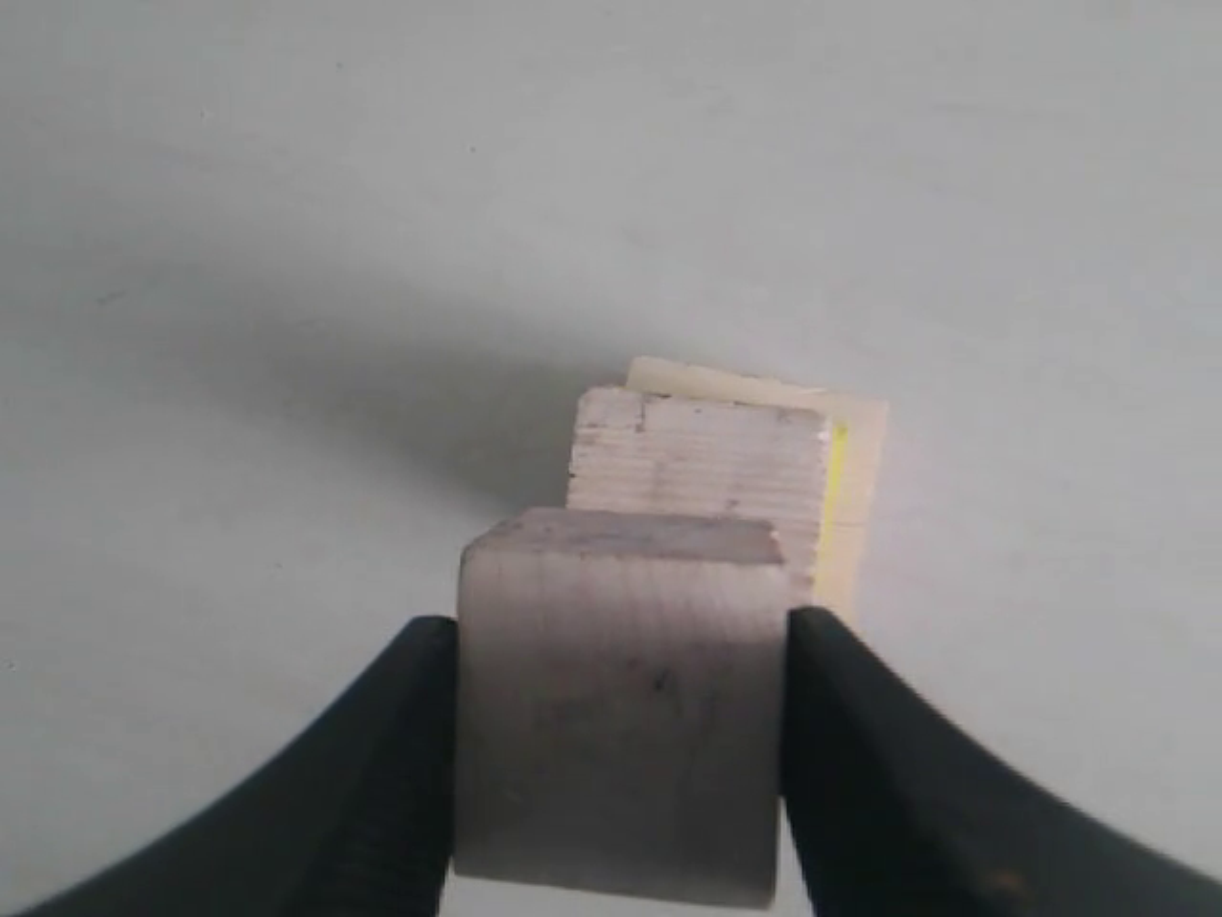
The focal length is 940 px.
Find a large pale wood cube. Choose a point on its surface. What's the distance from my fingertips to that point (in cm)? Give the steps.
Where the fingertips would meet: pixel (620, 687), depth ≈ 12.0 cm
Large pale wood cube: pixel (621, 639), depth ≈ 11.0 cm
Forward = object depth - fingertip depth = 11.0 - 12.0 = -1.0 cm
Right of the fingertips ≈ 0.0 cm
Down from the fingertips ≈ -0.8 cm
Total distance = √(forward² + right² + down²) = √((-1.0)² + 0.0² + (-0.8)²) = 1.3 cm
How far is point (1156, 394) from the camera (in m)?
0.34
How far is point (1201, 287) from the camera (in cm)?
33.7
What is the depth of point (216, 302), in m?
0.42
